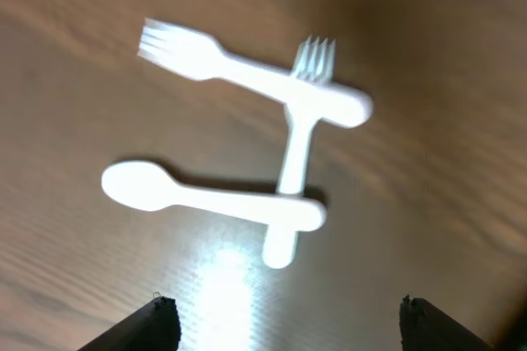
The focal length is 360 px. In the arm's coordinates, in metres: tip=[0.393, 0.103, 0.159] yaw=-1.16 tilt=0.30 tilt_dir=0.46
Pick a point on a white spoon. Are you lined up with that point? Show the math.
White spoon: pixel (140, 185)
Spot straight below the gripper: (287, 203)
Offset right in the image ≈ -0.105 m
Offset up in the image ≈ 0.011 m
Image right, in the arm's axes = (cos(yaw), sin(yaw)) = (cos(-1.16), sin(-1.16)) = (0.399, -0.917)
Image up, in the arm's axes = (-sin(yaw), cos(yaw)) = (0.917, 0.399)
Move = offset right * image right + offset up * image up = -0.105 * (0.399, -0.917) + 0.011 * (0.917, 0.399) = (-0.032, 0.101) m
Goal = tip + move = (0.393, 0.103) + (-0.032, 0.101) = (0.361, 0.204) m
Length of the move = sqrt((-0.032)^2 + 0.101^2) = 0.106 m
Lined up (within 0.02 m)? 0.106 >= 0.02, so no
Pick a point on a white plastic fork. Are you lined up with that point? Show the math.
White plastic fork: pixel (178, 47)
Spot straight below the gripper: (287, 203)
Offset right in the image ≈ -0.075 m
Offset up in the image ≈ 0.106 m
Image right, in the arm's axes = (cos(yaw), sin(yaw)) = (cos(-1.16), sin(-1.16)) = (0.399, -0.917)
Image up, in the arm's axes = (-sin(yaw), cos(yaw)) = (0.917, 0.399)
Move = offset right * image right + offset up * image up = -0.075 * (0.399, -0.917) + 0.106 * (0.917, 0.399) = (0.067, 0.111) m
Goal = tip + move = (0.393, 0.103) + (0.067, 0.111) = (0.460, 0.214) m
Length of the move = sqrt(0.067^2 + 0.111^2) = 0.130 m
Lined up (within 0.02 m)? 0.130 >= 0.02, so no
